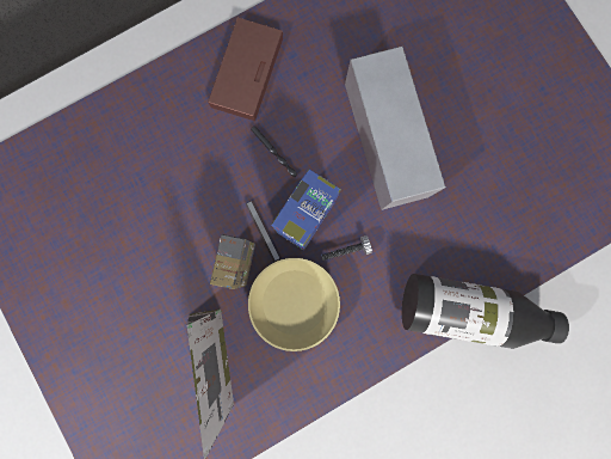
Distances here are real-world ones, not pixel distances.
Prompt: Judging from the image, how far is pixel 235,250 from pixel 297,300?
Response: 3.8 inches

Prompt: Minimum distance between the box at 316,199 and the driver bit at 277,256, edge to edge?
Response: 0.3 inches

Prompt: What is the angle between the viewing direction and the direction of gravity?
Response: 5 deg

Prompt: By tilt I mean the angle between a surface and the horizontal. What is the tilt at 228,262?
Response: 0 deg

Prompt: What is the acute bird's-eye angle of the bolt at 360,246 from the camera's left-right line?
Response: 16 deg

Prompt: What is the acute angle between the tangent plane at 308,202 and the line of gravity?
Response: 90 deg

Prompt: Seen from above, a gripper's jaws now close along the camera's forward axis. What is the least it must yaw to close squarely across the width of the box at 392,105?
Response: 75 deg

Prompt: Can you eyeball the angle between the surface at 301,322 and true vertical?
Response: 90 deg

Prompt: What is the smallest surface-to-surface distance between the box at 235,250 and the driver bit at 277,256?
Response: 0.3 inches

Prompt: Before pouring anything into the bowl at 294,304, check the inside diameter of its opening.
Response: 3.3 inches

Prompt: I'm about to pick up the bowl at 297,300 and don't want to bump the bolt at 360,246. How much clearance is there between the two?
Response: 0.4 inches

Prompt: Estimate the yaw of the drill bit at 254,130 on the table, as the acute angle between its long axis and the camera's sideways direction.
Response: 49 deg

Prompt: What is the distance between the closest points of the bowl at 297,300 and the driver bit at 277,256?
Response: 0.3 inches

